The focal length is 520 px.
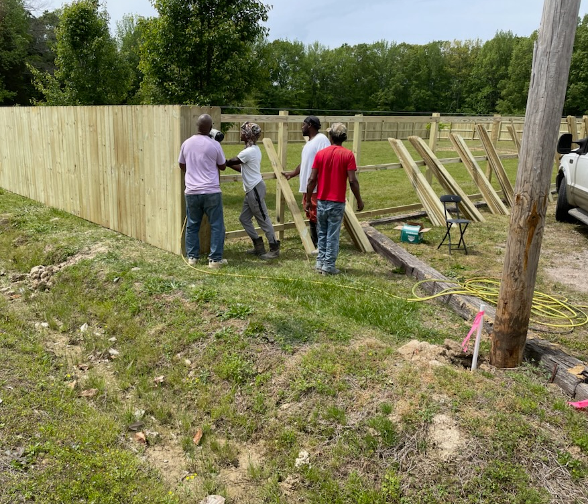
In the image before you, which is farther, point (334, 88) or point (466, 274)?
point (334, 88)

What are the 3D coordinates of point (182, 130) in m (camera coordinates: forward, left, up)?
(6.75, 1.45, 1.58)

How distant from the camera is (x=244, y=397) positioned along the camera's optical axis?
4.27 meters

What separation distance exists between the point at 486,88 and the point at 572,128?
55.9 metres

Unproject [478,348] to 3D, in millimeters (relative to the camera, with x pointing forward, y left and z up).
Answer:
(4207, -1499, -785)

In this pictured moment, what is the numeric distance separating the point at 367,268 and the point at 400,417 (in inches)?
141

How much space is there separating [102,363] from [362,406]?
2.76 meters

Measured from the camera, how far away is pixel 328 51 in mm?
69062

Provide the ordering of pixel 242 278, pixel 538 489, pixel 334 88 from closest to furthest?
1. pixel 538 489
2. pixel 242 278
3. pixel 334 88

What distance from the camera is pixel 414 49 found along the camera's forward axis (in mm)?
72375

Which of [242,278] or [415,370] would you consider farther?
[242,278]

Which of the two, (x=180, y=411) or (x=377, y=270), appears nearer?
(x=180, y=411)

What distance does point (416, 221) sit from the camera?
10.2m

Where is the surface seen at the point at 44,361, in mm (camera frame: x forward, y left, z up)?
(5031, 2424, -1069)

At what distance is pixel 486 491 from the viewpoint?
3221mm

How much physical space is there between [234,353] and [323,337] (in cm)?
82

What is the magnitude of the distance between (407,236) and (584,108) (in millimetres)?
52611

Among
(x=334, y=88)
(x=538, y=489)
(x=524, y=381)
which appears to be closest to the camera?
(x=538, y=489)

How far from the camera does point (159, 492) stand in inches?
138

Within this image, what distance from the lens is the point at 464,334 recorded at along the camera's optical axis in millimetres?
5055

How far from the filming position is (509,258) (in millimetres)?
4102

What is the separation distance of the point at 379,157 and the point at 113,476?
2191cm

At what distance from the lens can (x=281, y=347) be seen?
182 inches
